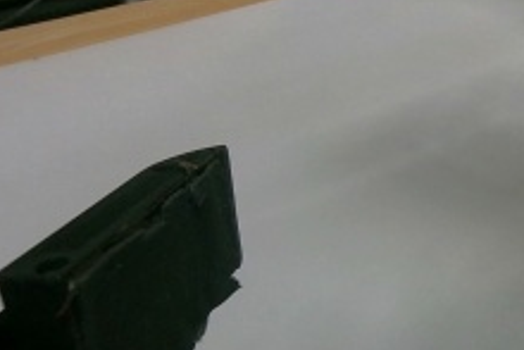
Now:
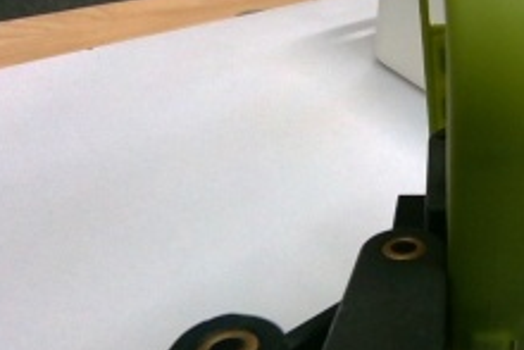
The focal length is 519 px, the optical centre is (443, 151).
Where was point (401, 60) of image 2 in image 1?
out of view
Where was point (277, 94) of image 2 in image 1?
[460, 22]
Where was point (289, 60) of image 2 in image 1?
out of view
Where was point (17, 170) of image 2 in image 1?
[264, 73]
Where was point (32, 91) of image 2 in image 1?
[267, 20]
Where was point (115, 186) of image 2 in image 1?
[335, 87]
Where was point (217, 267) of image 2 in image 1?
[422, 149]
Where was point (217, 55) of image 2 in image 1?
out of view
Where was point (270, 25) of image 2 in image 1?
out of view
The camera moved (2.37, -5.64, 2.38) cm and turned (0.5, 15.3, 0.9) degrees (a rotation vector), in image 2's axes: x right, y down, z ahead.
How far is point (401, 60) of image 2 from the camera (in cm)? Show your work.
Same point in image 1: out of view, so can't triangulate
Depth by eye ≈ 41.3 cm
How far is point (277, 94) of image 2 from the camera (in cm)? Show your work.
Same point in image 1: (460, 22)
Lens distortion: small
Without the rotation = (460, 22) rotated by (-0.5, -15.3, -0.9) degrees = (317, 24)
Disparity in y = 24 - 94 = -70 px
Pixels from centre = 24 - 151 = -127 px
Depth = (focal length × move down - pixels from centre × move ahead) / disparity = (519 × (-5.64) - (-127) × 2.38) / (-70) = (-2927.16 - (-302.26)) / (-70) = -2624.9 / (-70) = 37.5 cm
